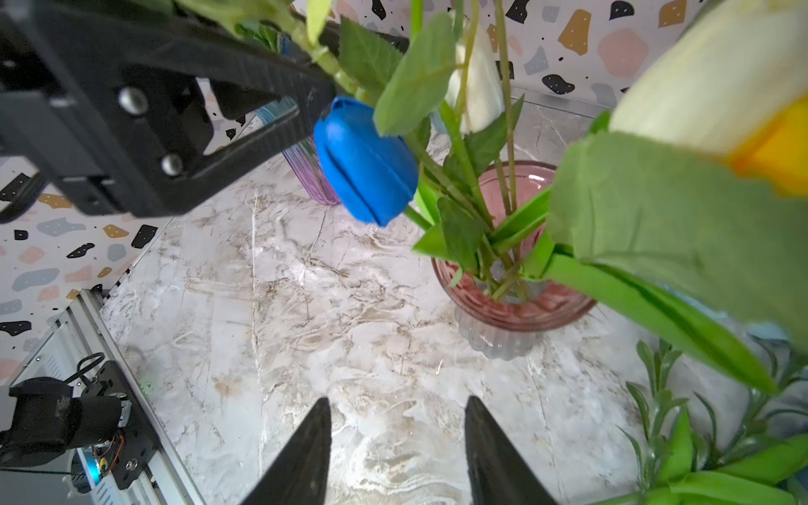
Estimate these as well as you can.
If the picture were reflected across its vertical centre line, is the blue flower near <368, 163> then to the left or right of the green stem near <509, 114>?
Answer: right
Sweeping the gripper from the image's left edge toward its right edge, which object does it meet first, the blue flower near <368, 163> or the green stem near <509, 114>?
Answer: the blue flower
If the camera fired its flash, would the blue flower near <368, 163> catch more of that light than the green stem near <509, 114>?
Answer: yes
